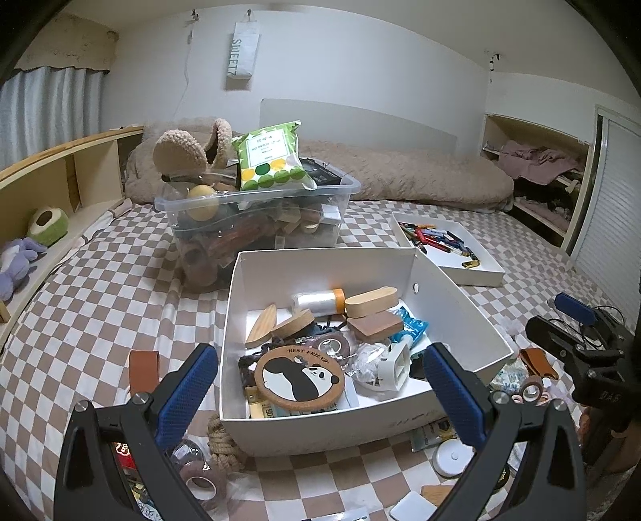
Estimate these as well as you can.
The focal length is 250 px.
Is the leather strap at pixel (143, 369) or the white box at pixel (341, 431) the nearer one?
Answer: The white box.
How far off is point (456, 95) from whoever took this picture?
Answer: 1030 mm.
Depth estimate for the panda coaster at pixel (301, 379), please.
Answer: 243 mm.
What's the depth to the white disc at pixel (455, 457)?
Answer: 203 mm.
